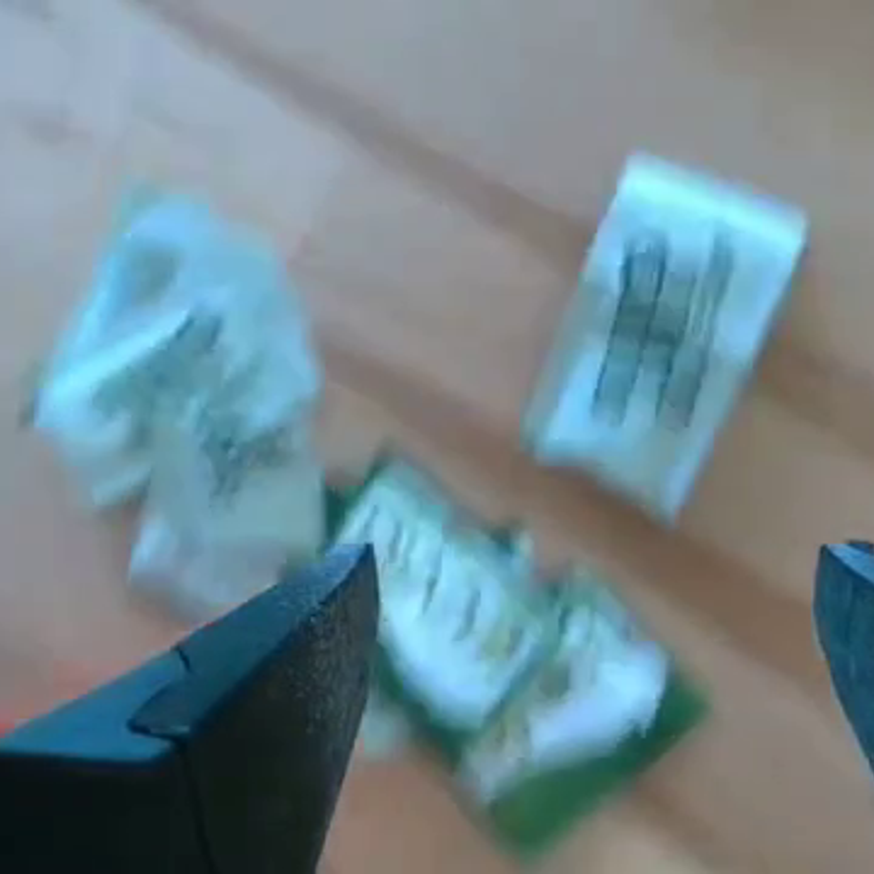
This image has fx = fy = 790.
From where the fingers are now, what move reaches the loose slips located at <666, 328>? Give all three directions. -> right: 0.6 inches, then up: 0.9 inches, then forward: 1.9 inches
